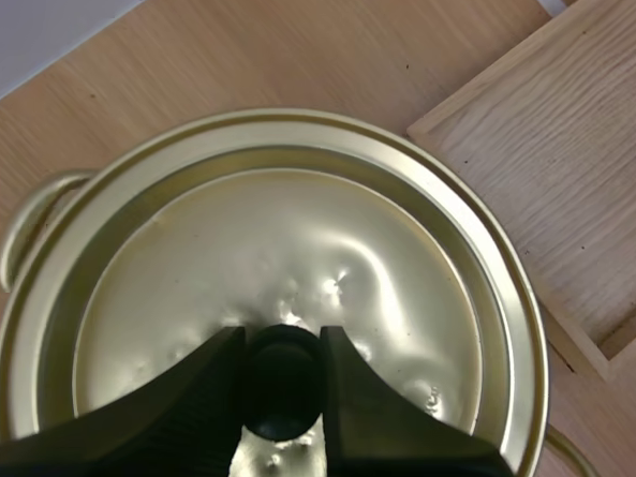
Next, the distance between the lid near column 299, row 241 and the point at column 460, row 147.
around 4.8 in
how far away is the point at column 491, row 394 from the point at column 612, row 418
around 5.1 in
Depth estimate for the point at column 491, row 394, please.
around 5.9 in
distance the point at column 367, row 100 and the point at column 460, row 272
around 4.9 in
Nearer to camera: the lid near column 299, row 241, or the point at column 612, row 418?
the lid near column 299, row 241
